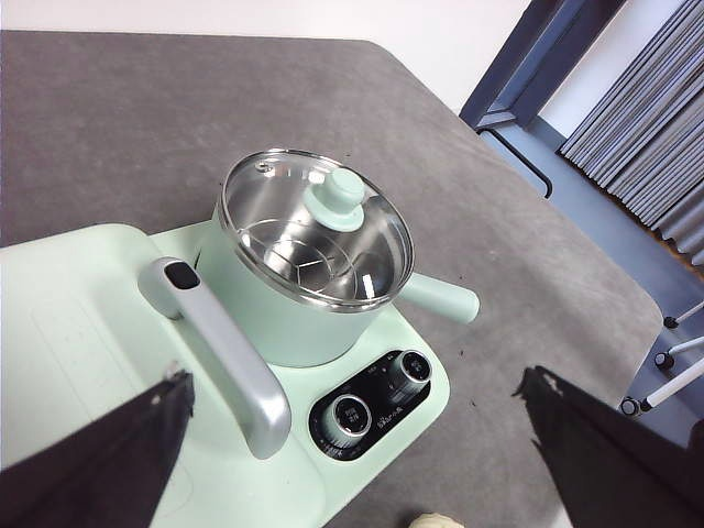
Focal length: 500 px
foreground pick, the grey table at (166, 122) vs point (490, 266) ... The grey table at (166, 122)
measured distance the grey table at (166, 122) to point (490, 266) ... 46.7 cm
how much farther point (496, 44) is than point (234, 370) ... 113.5 cm
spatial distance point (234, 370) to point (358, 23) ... 89.8 cm
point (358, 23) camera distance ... 100.6 cm
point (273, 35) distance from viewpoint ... 88.0 cm
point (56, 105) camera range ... 54.1 cm
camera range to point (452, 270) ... 67.0 cm
